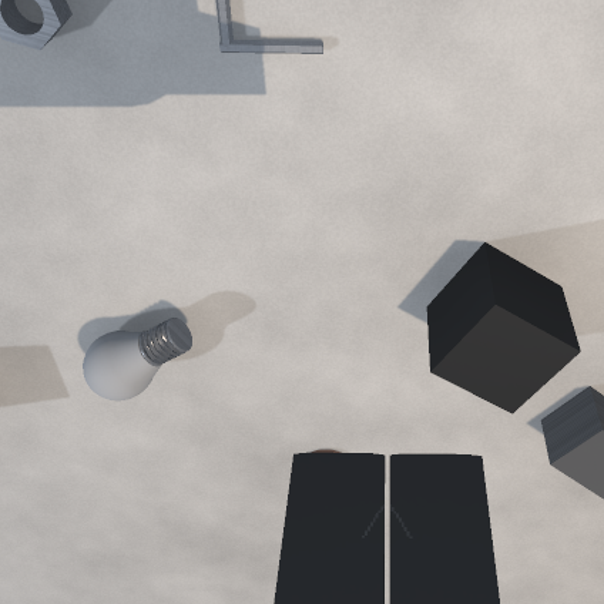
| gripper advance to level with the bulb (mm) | 106 |
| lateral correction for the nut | left |
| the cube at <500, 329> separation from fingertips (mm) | 111 |
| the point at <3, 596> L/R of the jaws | left |
